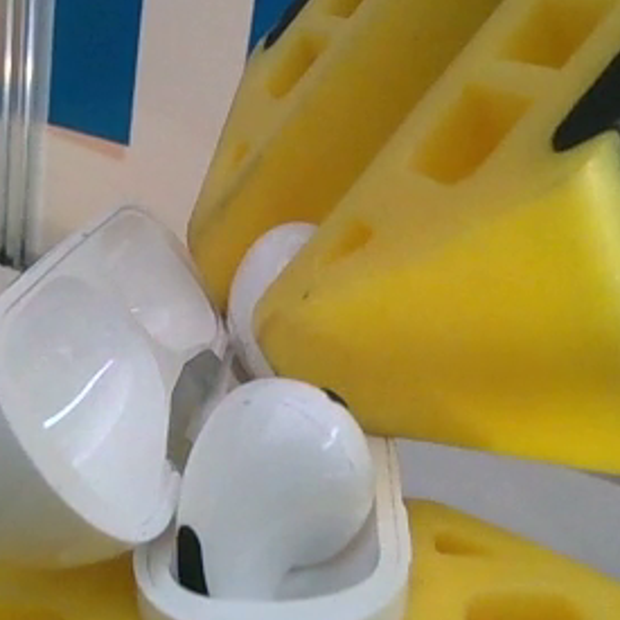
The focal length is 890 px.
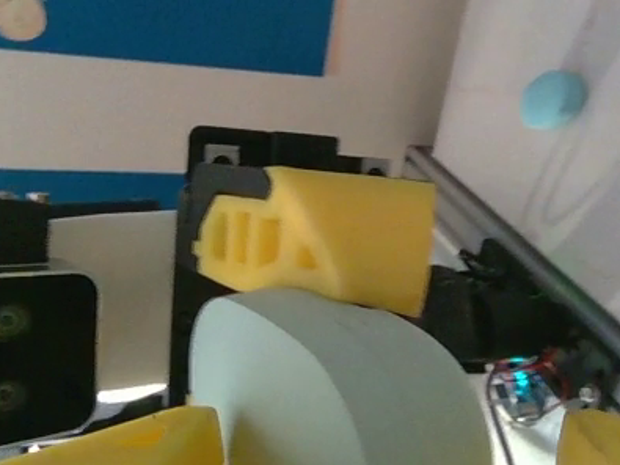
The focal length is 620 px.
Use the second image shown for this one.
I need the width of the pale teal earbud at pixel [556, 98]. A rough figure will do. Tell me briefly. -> Something like 5 centimetres.
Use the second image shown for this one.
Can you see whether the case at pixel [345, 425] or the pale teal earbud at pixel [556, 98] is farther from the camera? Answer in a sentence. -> The pale teal earbud is deeper.
